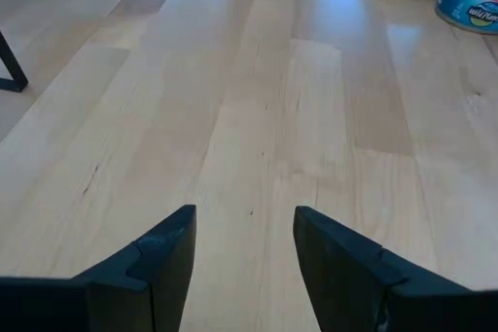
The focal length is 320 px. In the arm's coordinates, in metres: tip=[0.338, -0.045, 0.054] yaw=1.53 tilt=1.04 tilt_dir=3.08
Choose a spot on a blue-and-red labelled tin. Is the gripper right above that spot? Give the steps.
Blue-and-red labelled tin: at (482, 11)
Where the gripper would land: (227, 286)
Error right in the image ~ 0.247 m
Error up in the image ~ 0.247 m
Image right, in the arm's axes = (cos(yaw), sin(yaw)) = (cos(1.53), sin(1.53)) = (0.041, 0.999)
Image up, in the arm's axes = (-sin(yaw), cos(yaw)) = (-0.999, 0.041)
Move = error right * image right + error up * image up = 0.247 * (0.041, 0.999) + 0.247 * (-0.999, 0.041) = (-0.237, 0.257) m
Goal = tip + move = (0.338, -0.045) + (-0.237, 0.257) = (0.101, 0.212) m
Length of the move = sqrt((-0.237)**2 + 0.257**2) = 0.350 m
Lined up (within 0.02 m)? 0.350 >= 0.02, so no
